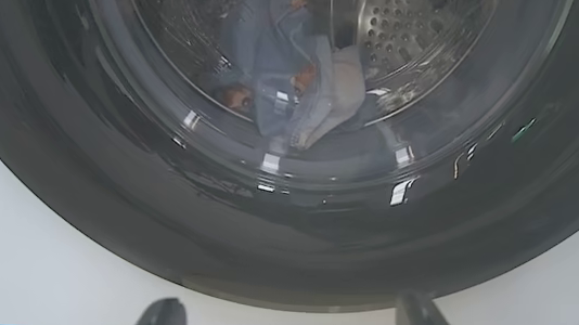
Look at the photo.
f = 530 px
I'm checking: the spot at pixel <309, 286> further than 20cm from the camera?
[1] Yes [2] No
[1]
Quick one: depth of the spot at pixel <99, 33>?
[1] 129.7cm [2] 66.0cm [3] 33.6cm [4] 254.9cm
[3]
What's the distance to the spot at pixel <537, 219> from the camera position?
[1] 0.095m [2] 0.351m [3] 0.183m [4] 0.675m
[2]
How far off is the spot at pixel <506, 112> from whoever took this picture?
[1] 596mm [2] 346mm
[2]
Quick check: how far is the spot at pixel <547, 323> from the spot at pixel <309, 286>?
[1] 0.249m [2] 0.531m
[1]
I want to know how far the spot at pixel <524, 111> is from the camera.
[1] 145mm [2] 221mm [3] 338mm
[3]
